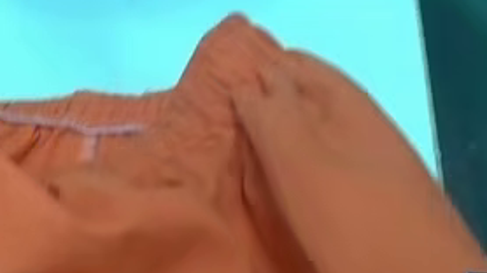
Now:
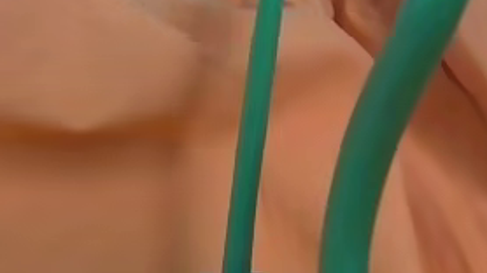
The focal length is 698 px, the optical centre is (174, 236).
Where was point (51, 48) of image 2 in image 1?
out of view
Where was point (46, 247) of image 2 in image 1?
out of view
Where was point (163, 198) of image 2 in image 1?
out of view
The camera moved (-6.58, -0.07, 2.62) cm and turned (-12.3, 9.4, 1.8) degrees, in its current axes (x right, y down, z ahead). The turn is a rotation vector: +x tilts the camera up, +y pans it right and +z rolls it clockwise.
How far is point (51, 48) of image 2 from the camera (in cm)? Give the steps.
In image 1: out of view, so can't triangulate
Estimated depth ≈ 15.5 cm
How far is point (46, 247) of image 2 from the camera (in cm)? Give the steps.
In image 1: out of view, so can't triangulate
Estimated depth ≈ 16.1 cm
